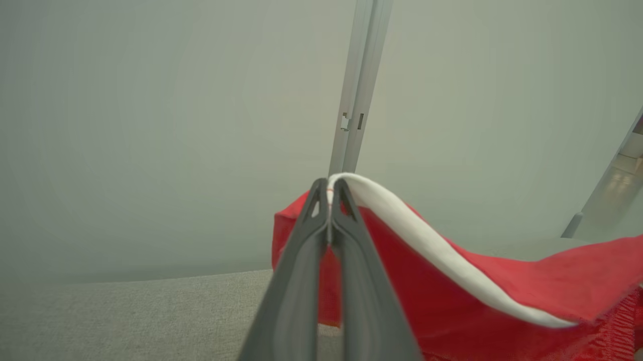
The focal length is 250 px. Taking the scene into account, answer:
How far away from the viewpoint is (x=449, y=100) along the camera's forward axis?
1.772 ft

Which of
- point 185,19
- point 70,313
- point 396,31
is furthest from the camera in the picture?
point 396,31

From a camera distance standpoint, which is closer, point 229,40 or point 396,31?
point 229,40

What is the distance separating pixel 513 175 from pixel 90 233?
1.030m

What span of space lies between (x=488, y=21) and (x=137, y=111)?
2.242ft

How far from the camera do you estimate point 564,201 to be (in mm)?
798

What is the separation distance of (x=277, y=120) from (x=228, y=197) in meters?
0.188

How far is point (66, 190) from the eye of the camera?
16.32 inches

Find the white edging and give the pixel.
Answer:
(427, 240)

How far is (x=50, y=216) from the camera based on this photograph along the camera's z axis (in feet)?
1.393

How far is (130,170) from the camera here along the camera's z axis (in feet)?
1.409

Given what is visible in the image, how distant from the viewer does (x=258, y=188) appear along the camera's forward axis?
1.666 feet

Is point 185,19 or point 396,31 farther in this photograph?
point 396,31

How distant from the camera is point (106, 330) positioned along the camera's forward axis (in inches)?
7.33

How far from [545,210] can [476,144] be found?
0.448m

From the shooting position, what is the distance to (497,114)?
1.917 ft

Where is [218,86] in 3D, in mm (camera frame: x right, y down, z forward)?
(-175, -145, 411)

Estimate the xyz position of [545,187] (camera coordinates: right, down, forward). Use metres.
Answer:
(0.699, 0.049, 0.741)
